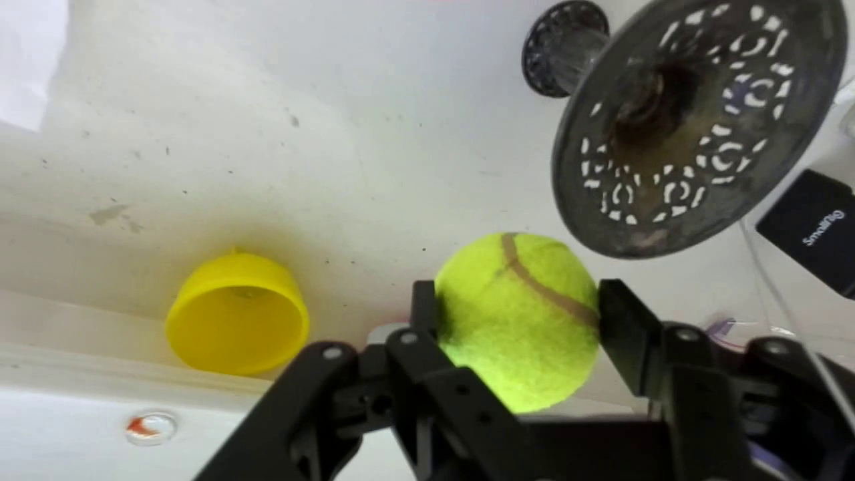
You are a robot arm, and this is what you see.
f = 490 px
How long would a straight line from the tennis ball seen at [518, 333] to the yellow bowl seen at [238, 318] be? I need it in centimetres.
~15.2 cm
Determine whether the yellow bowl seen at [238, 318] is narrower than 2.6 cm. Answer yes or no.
no
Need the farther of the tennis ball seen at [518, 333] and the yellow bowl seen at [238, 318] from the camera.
the yellow bowl
